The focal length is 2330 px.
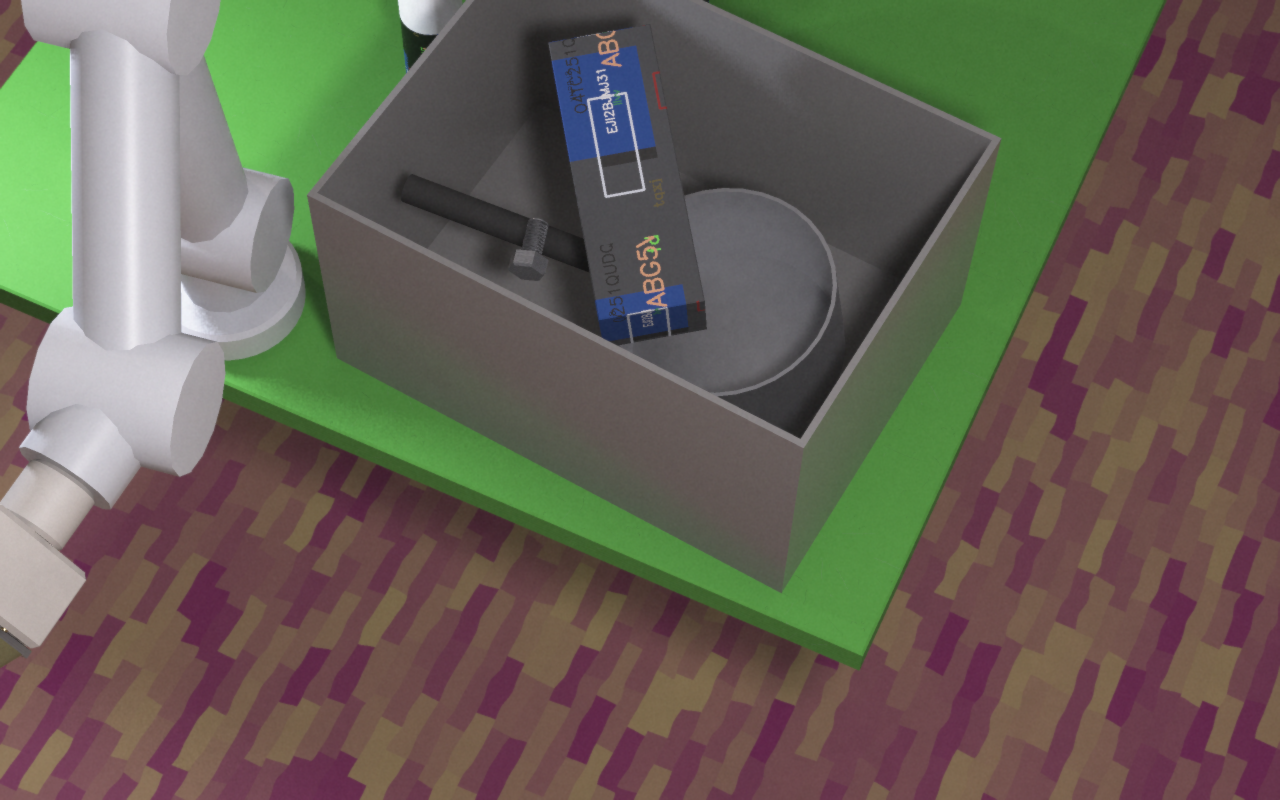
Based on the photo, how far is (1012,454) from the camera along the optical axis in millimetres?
2606

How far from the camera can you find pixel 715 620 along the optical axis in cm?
249.6

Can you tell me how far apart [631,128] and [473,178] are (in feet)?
0.920

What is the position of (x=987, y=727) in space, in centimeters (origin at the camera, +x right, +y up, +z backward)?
(36.3, -34.2, -243.8)

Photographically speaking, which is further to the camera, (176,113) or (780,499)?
(780,499)

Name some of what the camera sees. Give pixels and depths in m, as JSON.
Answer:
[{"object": "bolt", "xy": [531, 252], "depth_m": 1.686}]

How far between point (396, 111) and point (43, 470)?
405 mm

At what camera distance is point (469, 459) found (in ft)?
5.895

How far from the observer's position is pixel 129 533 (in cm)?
253.9

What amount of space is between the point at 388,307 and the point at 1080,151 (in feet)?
2.027

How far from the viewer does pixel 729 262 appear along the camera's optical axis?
1795mm

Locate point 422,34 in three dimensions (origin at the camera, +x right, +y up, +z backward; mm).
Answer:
(-176, 295, -1885)

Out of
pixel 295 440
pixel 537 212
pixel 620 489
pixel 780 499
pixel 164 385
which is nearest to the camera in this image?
pixel 164 385

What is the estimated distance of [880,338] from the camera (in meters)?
1.621

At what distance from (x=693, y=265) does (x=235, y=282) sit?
363mm

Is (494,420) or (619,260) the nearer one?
(619,260)

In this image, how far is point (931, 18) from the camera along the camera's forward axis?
2027mm

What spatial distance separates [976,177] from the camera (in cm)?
166.9
